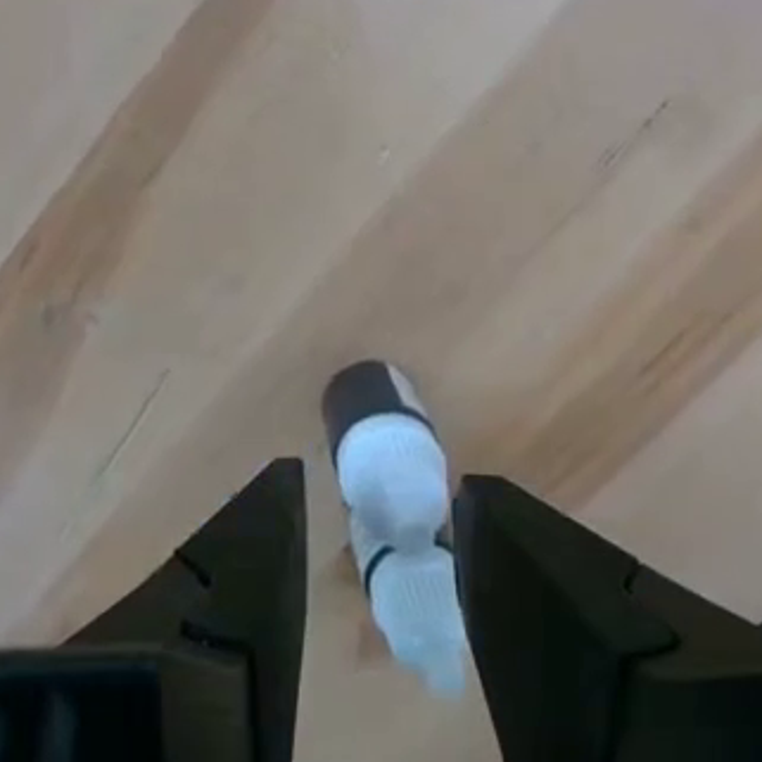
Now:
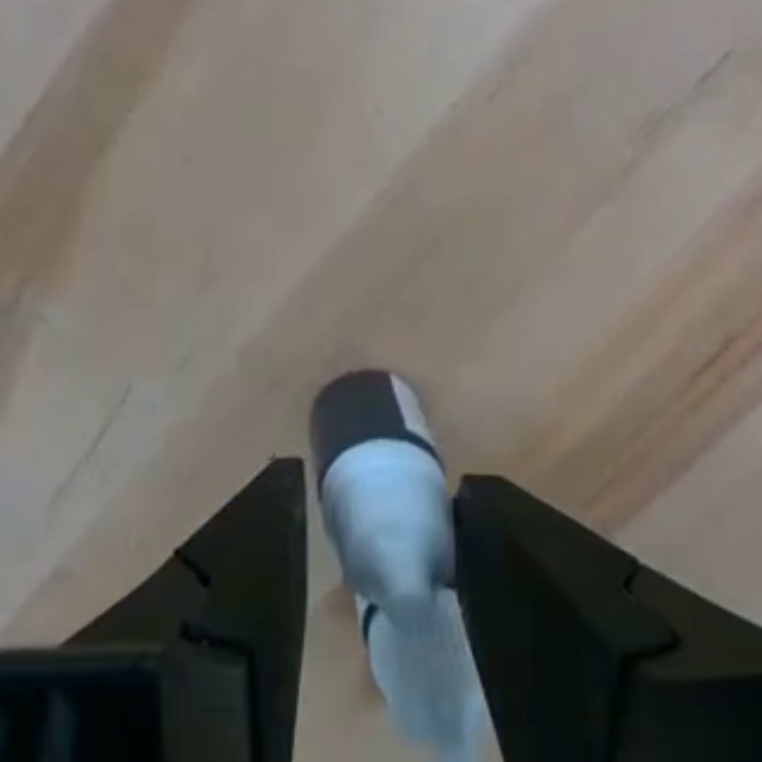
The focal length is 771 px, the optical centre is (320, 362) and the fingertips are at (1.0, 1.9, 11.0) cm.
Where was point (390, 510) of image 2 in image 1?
[392, 476]
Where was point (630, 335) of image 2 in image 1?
[592, 332]
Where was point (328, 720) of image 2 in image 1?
[330, 676]
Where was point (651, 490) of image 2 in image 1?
[614, 466]
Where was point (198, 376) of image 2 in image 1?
[225, 366]
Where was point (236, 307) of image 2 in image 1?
[259, 307]
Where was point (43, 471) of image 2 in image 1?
[89, 449]
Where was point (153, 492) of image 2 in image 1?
[183, 467]
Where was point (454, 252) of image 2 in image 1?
[443, 262]
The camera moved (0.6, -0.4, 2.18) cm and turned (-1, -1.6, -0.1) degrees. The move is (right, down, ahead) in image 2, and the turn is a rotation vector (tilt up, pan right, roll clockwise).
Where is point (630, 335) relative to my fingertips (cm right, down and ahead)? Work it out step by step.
Match in image 1: (592, 332)
Lens distortion: small
Corrected for the turn = (592, 332) rotated by (1, 1.6, 0.1) degrees = (617, 319)
Disparity in y = 319 - 335 = -16 px
Pixels from centre = 319 - 362 = -43 px
Depth = (focal length * move down - pixels from centre * move ahead) / disparity = (771 * (-0.4) - (-43) * 2.18) / (-16) = (-308.4 - (-93.74)) / (-16) = -214.66 / (-16) = 13.4 cm
Right of the camera = (x - centre x) * depth / focal length = (630 - 320) * 13.4 / 771 = 5.4 cm
Down from the camera = (y - centre y) * depth / focal length = (335 - 362) * 13.4 / 771 = -0.5 cm
From the fingertips = (right, down, depth) - fingertips = (5.4, -0.5, 13.4) - (1.0, 1.9, 11.0) = (4.4, -2.4, 2.4) cm
Between the fingers? no
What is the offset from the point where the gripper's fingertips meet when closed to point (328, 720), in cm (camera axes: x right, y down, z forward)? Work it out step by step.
Match in image 1: (330, 676)
Lens distortion: small
Corrected for the turn = (330, 676) rotated by (1, 1.6, 0.1) degrees = (351, 661)
Disparity in y = 661 - 720 = -59 px
Pixels from centre = 661 - 362 = 299 px
Depth = (focal length * move down - pixels from centre * move ahead) / disparity = (771 * (-0.4) - 299 * 2.18) / (-59) = (-308.4 - 651.82) / (-59) = -960.22 / (-59) = 16.3 cm
Right of the camera = (x - centre x) * depth / focal length = (328 - 320) * 16.3 / 771 = 0.2 cm
Down from the camera = (y - centre y) * depth / focal length = (720 - 362) * 16.3 / 771 = 7.6 cm
From the fingertips = (right, down, depth) - fingertips = (0.2, 7.6, 16.3) - (1.0, 1.9, 11.0) = (-0.8, 5.7, 5.3) cm
Between the fingers? no
